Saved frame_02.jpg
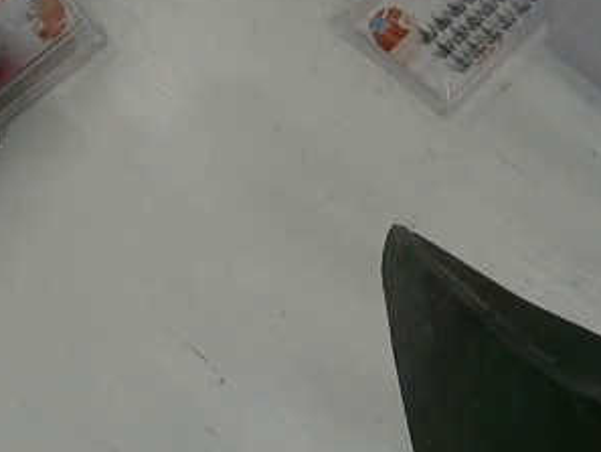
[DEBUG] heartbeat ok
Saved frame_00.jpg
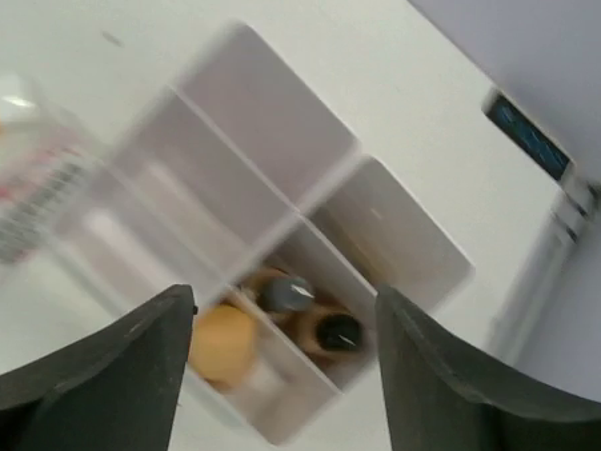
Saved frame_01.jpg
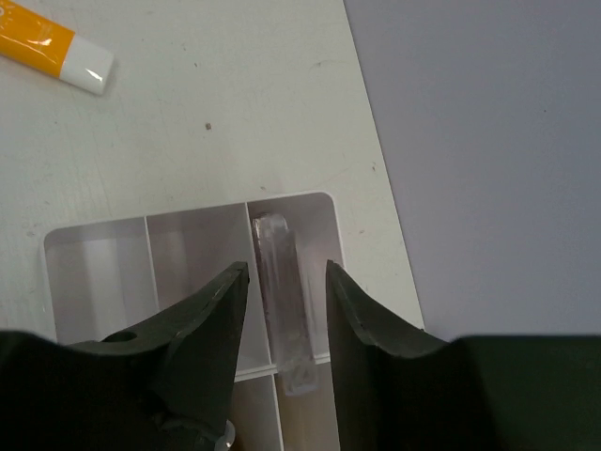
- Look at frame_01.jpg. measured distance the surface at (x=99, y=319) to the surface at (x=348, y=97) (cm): 34
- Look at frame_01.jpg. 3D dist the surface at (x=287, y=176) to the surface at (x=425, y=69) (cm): 19
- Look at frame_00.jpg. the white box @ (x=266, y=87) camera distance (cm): 29
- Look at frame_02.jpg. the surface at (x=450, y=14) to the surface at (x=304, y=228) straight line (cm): 11
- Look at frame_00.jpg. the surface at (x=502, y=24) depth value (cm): 45
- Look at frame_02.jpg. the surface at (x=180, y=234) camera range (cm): 33
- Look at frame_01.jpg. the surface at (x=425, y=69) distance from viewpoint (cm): 38
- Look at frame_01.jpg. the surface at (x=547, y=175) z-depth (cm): 32
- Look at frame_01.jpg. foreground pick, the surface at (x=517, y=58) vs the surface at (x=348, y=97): surface at (x=517, y=58)
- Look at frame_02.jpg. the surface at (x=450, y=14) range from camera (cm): 33
